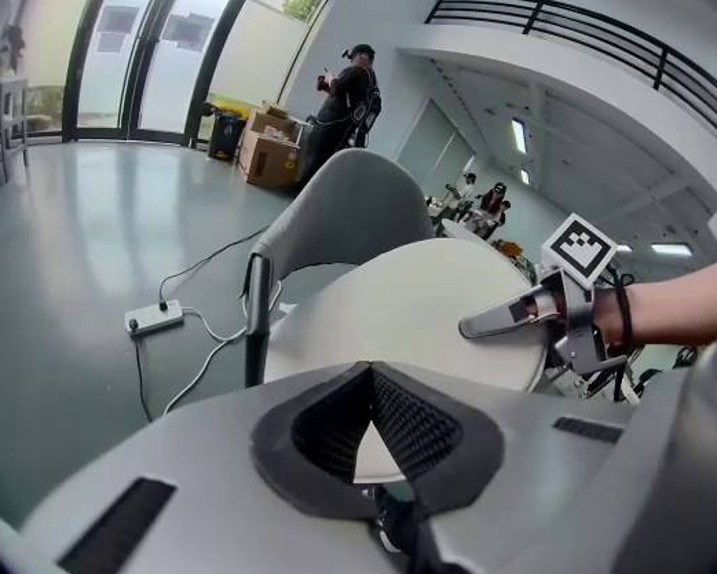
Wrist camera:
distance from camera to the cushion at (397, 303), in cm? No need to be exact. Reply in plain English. The cushion at (397, 303) is at a depth of 26 centimetres.
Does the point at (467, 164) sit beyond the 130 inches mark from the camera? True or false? True
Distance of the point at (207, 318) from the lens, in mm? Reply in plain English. The z-distance from the camera to the point at (207, 318) is 744 millimetres.
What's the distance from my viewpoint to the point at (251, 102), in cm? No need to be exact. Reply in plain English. Looking through the camera, the point at (251, 102) is about 183 centimetres away.
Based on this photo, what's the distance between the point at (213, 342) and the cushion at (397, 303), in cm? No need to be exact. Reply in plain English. In the real scene, the point at (213, 342) and the cushion at (397, 303) are separated by 76 centimetres, point to point.
